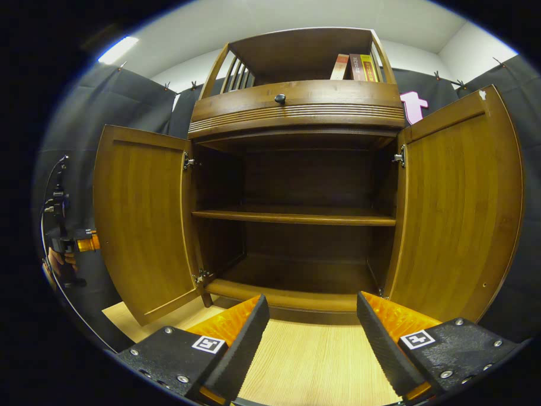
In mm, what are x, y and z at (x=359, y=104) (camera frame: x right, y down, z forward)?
(194, -266, 349)

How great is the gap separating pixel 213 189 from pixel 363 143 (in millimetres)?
510

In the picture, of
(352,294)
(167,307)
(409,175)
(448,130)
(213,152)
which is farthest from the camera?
(213,152)

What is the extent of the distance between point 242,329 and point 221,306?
631 millimetres

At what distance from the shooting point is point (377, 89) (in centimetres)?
33.2

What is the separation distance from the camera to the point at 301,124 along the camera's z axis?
0.400 metres

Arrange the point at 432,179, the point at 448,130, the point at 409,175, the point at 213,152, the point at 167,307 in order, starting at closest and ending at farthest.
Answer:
1. the point at 448,130
2. the point at 432,179
3. the point at 409,175
4. the point at 167,307
5. the point at 213,152

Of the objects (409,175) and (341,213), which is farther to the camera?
(341,213)

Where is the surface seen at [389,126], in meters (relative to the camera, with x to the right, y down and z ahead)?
(0.254, -0.199, 0.328)

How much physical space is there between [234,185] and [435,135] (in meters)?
0.723

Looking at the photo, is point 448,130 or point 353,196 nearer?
point 448,130

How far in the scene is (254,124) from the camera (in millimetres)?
437

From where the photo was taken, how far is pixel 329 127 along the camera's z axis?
15.21 inches

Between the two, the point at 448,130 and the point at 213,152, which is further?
the point at 213,152

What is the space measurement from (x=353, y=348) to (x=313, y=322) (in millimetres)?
170

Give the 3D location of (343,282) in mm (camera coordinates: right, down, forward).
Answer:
(251, 326, 590)

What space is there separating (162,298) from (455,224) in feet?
2.096

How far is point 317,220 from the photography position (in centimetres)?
41.4

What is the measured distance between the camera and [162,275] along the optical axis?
1.350 feet

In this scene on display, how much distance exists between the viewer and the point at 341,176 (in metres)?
0.750

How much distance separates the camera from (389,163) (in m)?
0.428

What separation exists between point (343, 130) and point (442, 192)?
0.882 feet

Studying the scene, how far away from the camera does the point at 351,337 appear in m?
0.370
